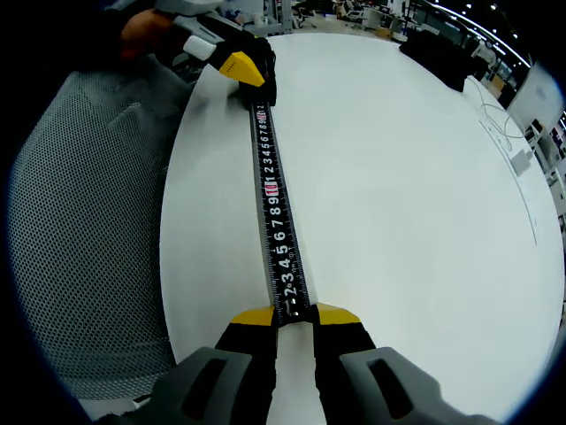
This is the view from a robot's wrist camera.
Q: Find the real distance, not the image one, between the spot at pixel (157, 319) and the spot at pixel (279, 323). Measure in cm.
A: 12.4
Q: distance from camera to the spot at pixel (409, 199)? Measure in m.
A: 0.153
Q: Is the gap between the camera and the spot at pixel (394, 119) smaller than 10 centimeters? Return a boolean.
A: false
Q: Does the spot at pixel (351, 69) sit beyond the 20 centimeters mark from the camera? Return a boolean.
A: true
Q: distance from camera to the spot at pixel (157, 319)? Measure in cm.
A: 12.6
